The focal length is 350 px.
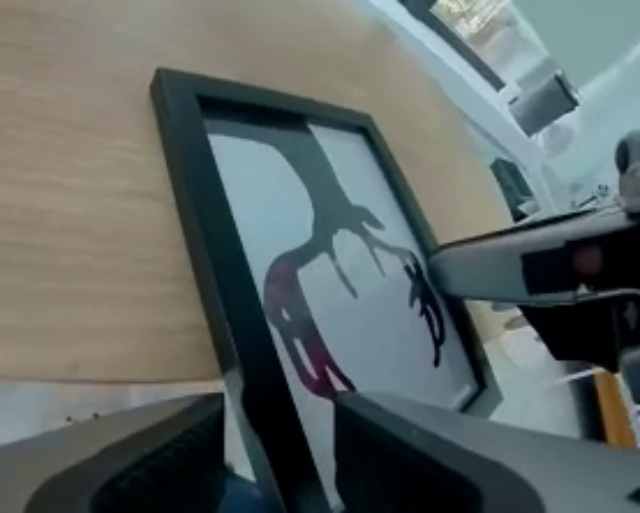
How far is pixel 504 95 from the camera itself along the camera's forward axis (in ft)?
4.799

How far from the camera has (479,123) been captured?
1368mm

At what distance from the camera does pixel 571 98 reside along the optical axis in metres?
1.379

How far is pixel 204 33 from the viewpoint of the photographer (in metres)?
0.181

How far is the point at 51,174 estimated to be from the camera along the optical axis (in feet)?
0.308

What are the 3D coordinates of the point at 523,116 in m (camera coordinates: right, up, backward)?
(0.996, 0.653, -1.515)

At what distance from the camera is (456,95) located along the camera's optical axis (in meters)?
1.223

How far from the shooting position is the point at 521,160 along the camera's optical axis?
1.615 meters

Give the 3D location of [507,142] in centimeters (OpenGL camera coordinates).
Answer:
(87.3, 51.1, -149.0)

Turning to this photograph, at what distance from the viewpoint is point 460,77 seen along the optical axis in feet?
3.763

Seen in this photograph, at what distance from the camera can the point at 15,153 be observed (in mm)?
87

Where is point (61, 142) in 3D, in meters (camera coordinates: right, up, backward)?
(-0.091, 0.039, -0.099)
